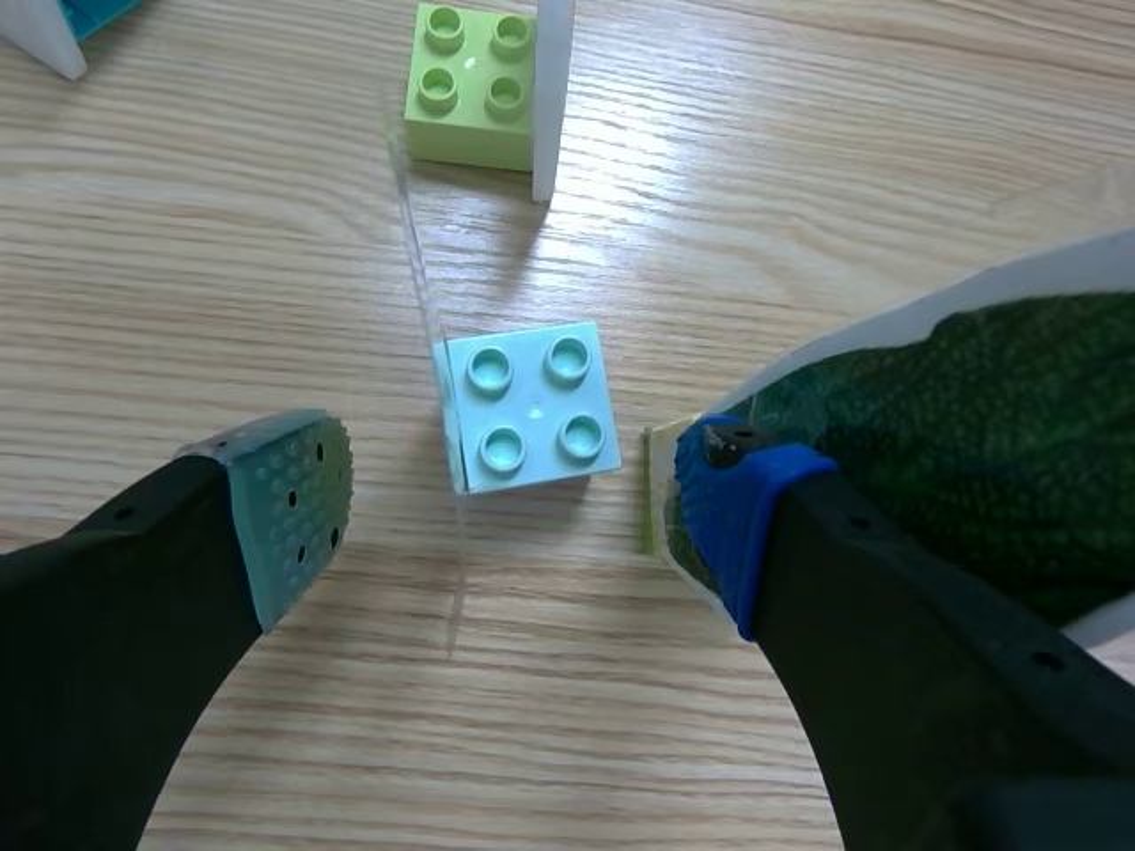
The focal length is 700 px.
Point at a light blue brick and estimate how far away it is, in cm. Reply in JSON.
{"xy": [529, 428], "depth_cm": 15.4}
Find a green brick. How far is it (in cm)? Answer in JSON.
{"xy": [470, 61], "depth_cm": 17.2}
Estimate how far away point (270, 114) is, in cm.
18.5
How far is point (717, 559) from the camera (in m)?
0.12
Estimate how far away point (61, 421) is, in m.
0.17
